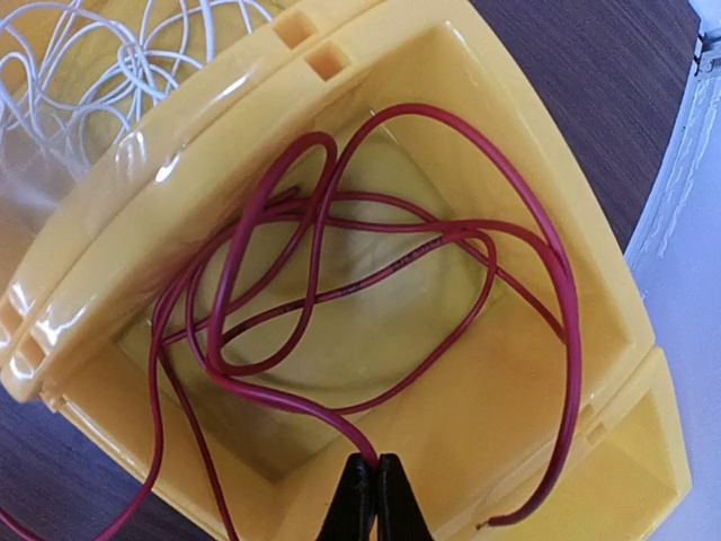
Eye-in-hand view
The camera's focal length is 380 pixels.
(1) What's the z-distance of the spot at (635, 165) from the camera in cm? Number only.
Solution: 17.1
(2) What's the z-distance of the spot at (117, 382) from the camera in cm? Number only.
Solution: 12.1
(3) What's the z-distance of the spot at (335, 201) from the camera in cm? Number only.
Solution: 14.4
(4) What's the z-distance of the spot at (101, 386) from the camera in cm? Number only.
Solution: 11.3
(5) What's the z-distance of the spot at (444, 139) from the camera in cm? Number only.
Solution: 10.7
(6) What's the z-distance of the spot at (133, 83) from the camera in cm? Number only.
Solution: 11.8
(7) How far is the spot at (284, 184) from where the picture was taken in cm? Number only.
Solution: 13.7
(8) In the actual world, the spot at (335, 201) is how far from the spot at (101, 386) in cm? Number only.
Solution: 11.4
